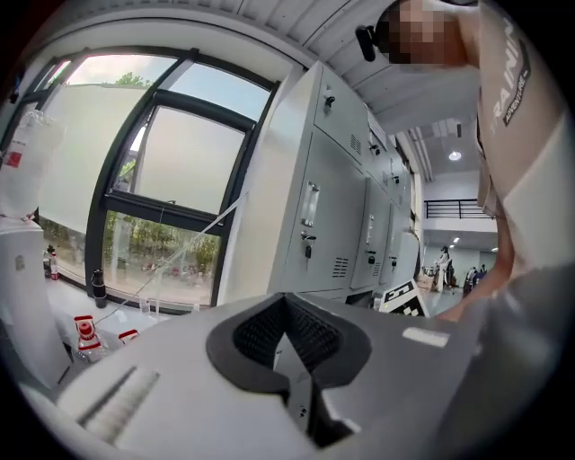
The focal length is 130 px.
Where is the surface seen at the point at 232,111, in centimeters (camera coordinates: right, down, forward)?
(-41.7, -92.1, 82.9)

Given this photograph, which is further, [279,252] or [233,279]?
[233,279]

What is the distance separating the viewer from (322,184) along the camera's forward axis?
33.6 cm

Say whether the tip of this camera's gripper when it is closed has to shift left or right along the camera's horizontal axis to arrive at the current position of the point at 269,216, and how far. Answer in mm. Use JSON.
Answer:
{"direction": "left", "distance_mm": 49}

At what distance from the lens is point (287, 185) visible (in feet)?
0.977

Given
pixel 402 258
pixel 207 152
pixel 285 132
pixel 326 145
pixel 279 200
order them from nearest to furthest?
1. pixel 279 200
2. pixel 326 145
3. pixel 285 132
4. pixel 402 258
5. pixel 207 152

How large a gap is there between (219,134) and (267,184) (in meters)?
0.871

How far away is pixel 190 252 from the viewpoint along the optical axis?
843 mm

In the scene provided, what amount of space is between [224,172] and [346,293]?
1044mm

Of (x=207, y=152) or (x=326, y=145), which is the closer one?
(x=326, y=145)

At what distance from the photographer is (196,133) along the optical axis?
777 mm

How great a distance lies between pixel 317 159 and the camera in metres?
0.327

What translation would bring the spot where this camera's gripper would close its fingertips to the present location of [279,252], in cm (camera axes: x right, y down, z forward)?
(-2.0, -0.5, 17.1)

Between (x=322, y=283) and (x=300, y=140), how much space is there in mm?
378

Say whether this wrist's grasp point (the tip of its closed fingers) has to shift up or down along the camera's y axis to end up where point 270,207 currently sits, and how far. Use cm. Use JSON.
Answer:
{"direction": "up", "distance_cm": 10.7}

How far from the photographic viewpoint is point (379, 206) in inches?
20.65

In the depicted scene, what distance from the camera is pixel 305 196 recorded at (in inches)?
12.12

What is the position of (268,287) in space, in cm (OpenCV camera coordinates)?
(-3.6, 12.2, 26.9)

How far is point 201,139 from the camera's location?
804 millimetres

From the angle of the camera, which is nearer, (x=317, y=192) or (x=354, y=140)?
(x=317, y=192)

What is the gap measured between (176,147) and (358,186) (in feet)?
3.761

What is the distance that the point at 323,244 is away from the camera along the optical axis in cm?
34.8

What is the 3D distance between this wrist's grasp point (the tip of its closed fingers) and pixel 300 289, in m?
0.229

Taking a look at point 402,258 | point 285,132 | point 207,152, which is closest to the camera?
point 285,132

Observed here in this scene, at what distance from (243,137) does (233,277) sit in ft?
3.382

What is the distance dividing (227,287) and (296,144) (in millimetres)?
645

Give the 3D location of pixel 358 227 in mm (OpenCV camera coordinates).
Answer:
(256, -4, 438)
